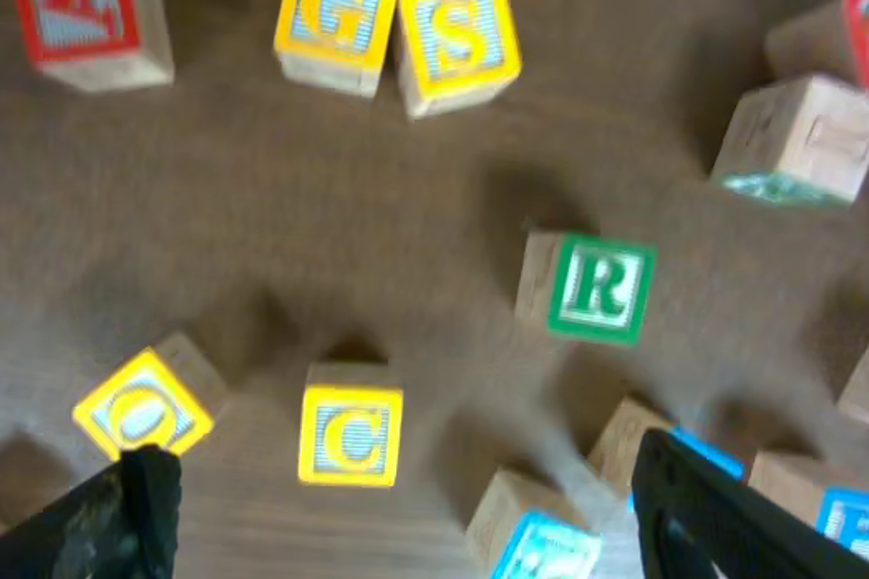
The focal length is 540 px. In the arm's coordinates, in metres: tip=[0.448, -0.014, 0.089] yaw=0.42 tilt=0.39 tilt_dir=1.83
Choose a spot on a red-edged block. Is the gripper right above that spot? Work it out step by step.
Red-edged block: at (95, 22)
Going straight down, the gripper lands at: (369, 367)
Gap right in the picture ≈ -0.076 m
Gap up in the picture ≈ 0.101 m
Picture right, in the arm's axes = (cos(yaw), sin(yaw)) = (cos(0.42), sin(0.42)) = (0.913, 0.408)
Picture up, in the arm's axes = (-sin(yaw), cos(yaw)) = (-0.408, 0.913)
Move = gap right · picture right + gap up · picture up = -0.076 · (0.913, 0.408) + 0.101 · (-0.408, 0.913) = (-0.111, 0.061) m
New position = tip + move = (0.448, -0.014) + (-0.111, 0.061) = (0.337, 0.047) m
Length of the move = √((-0.111)² + 0.061²) = 0.127 m
Lined up (within 0.02 m)? 0.127 ≥ 0.02, so no
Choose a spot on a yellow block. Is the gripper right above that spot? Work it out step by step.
Yellow block: at (352, 415)
Going straight down, the gripper lands at: (369, 367)
Gap right in the picture ≈ -0.005 m
Gap up in the picture ≈ -0.011 m
Picture right, in the arm's axes = (cos(yaw), sin(yaw)) = (cos(0.42), sin(0.42)) = (0.913, 0.408)
Picture up, in the arm's axes = (-sin(yaw), cos(yaw)) = (-0.408, 0.913)
Move = gap right · picture right + gap up · picture up = -0.005 · (0.913, 0.408) + (-0.011) · (-0.408, 0.913) = (0.000, -0.012) m
New position = tip + move = (0.448, -0.014) + (0.000, -0.012) = (0.448, -0.026) m
Length of the move = √(0.000² + (-0.012)²) = 0.012 m
Lined up (within 0.02 m)? 0.012 < 0.02, so yes
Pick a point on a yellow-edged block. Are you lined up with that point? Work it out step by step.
Yellow-edged block: at (334, 20)
Going straight down, the gripper lands at: (369, 367)
Gap right in the picture ≈ -0.010 m
Gap up in the picture ≈ 0.102 m
Picture right, in the arm's axes = (cos(yaw), sin(yaw)) = (cos(0.42), sin(0.42)) = (0.913, 0.408)
Picture up, in the arm's axes = (-sin(yaw), cos(yaw)) = (-0.408, 0.913)
Move = gap right · picture right + gap up · picture up = -0.010 · (0.913, 0.408) + 0.102 · (-0.408, 0.913) = (-0.051, 0.089) m
New position = tip + move = (0.448, -0.014) + (-0.051, 0.089) = (0.397, 0.075) m
Length of the move = √((-0.051)² + 0.089²) = 0.103 m
Lined up (within 0.02 m)? 0.103 ≥ 0.02, so no
